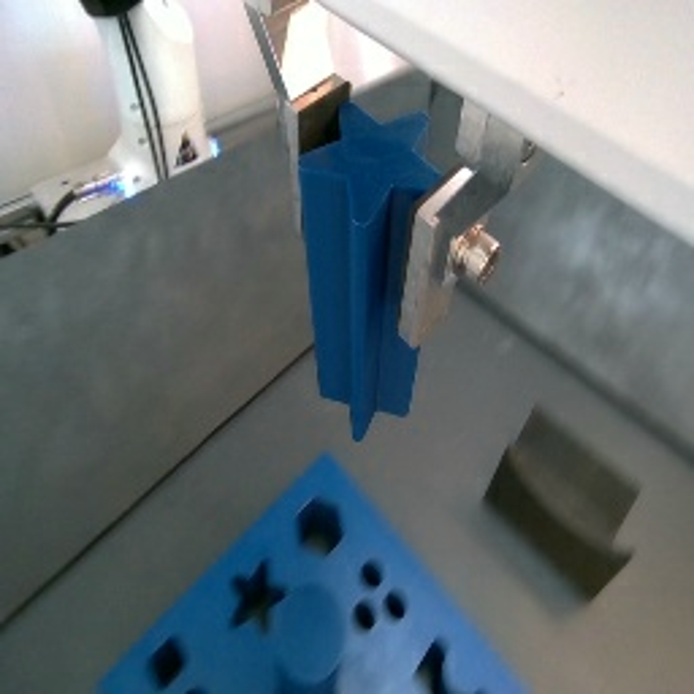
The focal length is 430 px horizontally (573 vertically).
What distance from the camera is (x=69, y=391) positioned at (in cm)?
39.2

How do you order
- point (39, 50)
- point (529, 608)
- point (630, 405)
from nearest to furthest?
point (529, 608)
point (630, 405)
point (39, 50)

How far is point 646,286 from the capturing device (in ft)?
1.794

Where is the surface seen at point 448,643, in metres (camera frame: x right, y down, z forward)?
(0.087, 0.174, 0.332)

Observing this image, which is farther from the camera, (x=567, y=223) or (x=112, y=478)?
(x=567, y=223)

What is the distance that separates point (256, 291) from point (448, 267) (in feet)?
1.400

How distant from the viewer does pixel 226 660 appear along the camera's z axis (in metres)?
0.316

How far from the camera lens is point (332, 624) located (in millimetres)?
239

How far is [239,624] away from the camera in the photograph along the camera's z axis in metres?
0.347

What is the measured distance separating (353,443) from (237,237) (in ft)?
0.745

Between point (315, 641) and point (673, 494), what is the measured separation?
1.535ft

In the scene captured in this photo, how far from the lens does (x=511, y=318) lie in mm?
618

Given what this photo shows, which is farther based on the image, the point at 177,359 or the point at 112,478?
the point at 177,359

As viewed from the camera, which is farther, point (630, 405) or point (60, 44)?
point (60, 44)

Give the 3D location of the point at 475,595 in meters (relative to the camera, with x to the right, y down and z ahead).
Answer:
(0.131, 0.176, 0.405)

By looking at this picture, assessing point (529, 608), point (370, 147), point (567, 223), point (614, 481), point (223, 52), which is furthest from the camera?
point (223, 52)

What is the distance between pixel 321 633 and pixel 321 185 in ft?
0.627

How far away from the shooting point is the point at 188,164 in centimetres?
59.8

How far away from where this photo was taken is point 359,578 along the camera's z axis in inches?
14.02

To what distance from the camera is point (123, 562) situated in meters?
0.397

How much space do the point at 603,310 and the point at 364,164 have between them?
560 millimetres

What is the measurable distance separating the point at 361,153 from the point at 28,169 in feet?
2.977

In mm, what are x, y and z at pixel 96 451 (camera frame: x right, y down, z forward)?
(-233, 73, 404)
